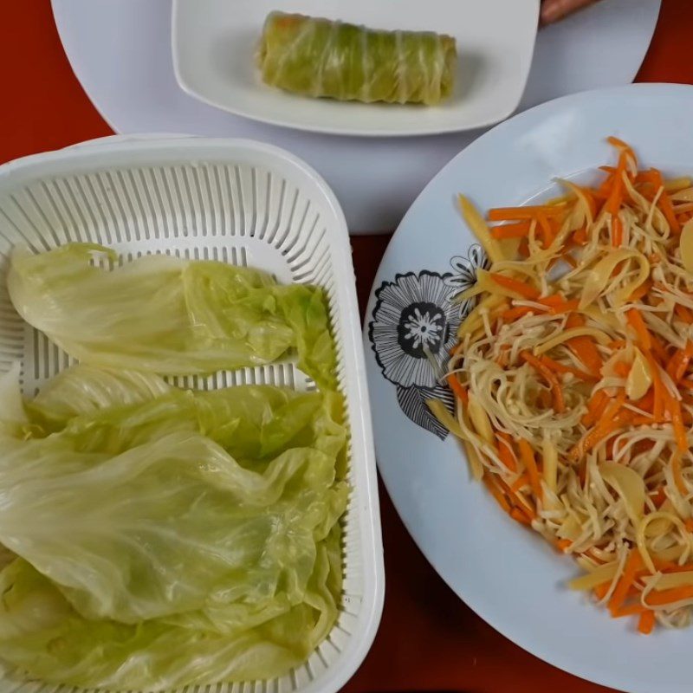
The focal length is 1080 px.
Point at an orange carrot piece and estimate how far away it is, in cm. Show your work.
Position in the image: (524, 212)
Endpoints: (488, 216), (565, 208)
Apparent span = √((565 - 488)² + (216 - 208)²) = 77 px
Physical span ≈ 3.7 cm
Distance = focal length × physical span / apparent span = 1080 × 3.7 / 77 = 51.9 cm
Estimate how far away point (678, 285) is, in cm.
53.0
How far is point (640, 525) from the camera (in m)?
0.50
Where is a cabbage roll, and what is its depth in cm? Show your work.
Position in the image: (356, 61)
Endpoints: (259, 48), (453, 73)
Apparent span = √((453 - 259)² + (73 - 48)²) = 196 px
Physical span ≈ 9.9 cm
Distance = focal length × physical span / apparent span = 1080 × 9.9 / 196 = 54.6 cm
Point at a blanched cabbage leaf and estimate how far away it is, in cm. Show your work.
Position in the image: (169, 311)
Endpoints: (8, 288), (330, 337)
Apparent span = √((330 - 8)² + (337 - 288)²) = 326 px
Physical span ≈ 15.5 cm
Distance = focal length × physical span / apparent span = 1080 × 15.5 / 326 = 51.3 cm
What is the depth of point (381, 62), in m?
0.54
